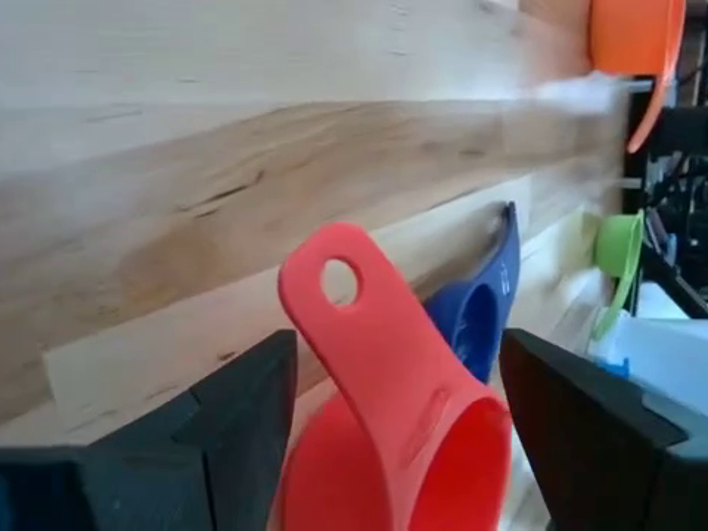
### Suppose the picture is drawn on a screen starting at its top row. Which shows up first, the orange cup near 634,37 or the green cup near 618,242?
The orange cup

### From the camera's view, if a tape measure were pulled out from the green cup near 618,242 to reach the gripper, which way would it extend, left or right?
Left

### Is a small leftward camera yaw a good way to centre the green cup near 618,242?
No

